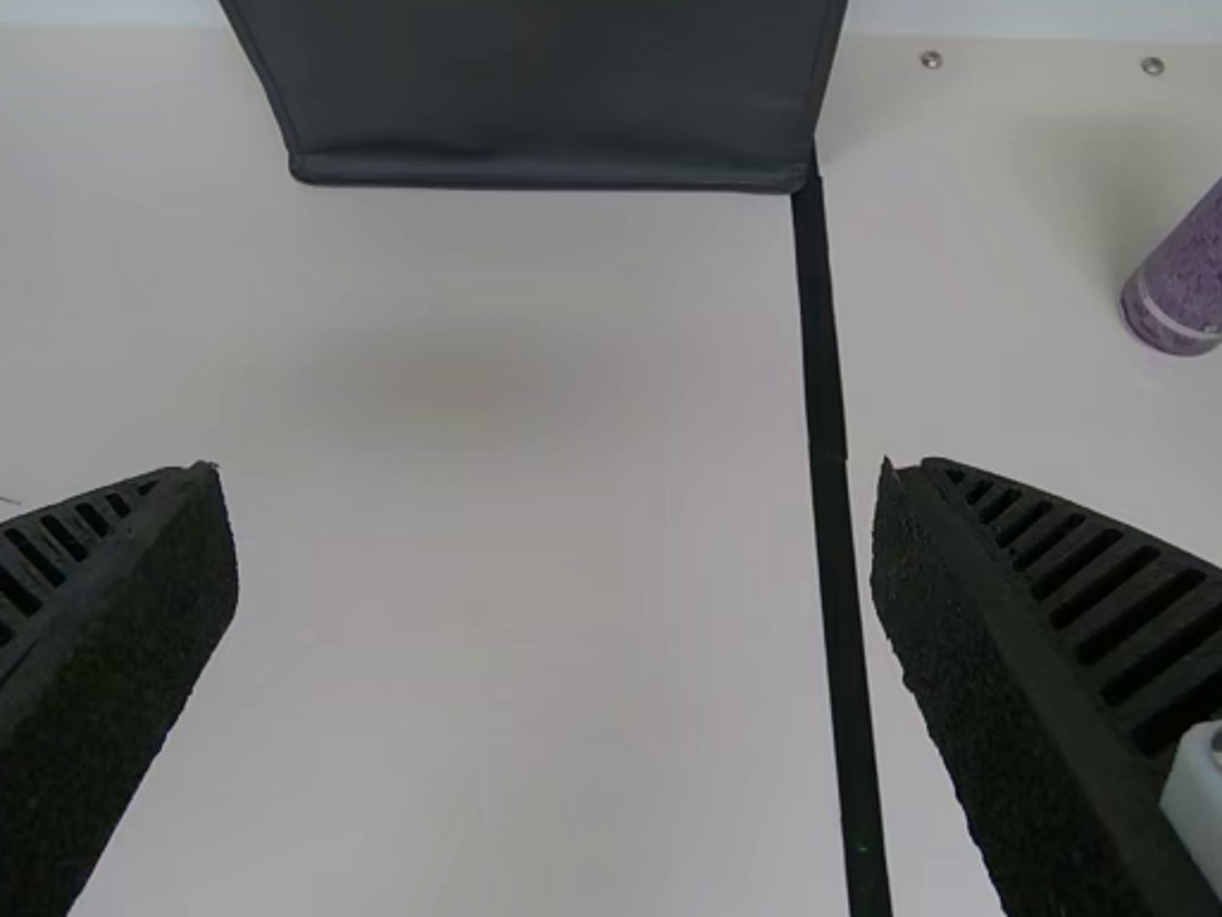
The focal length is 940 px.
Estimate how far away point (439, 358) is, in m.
0.495
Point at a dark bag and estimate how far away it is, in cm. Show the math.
Pixel: (458, 22)
Opposite edges: (234, 23), (839, 23)
Apparent size = 839 − 234 = 605 px
Real size ≈ 28.9 cm
Distance from the camera = focal length × real size / apparent size = 940 × 28.9 / 605 = 44.9 cm
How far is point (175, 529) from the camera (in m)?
0.099
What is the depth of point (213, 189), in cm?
53.9
